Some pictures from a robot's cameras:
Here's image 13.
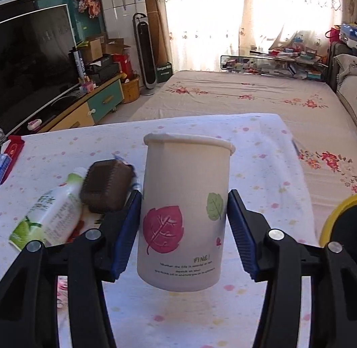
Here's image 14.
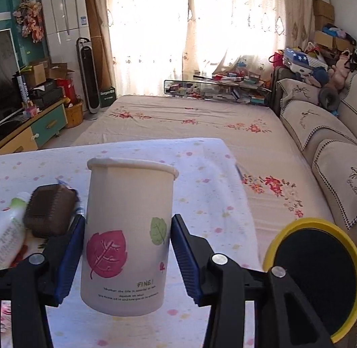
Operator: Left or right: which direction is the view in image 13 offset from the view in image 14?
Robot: left
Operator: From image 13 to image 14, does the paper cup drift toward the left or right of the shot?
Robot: left
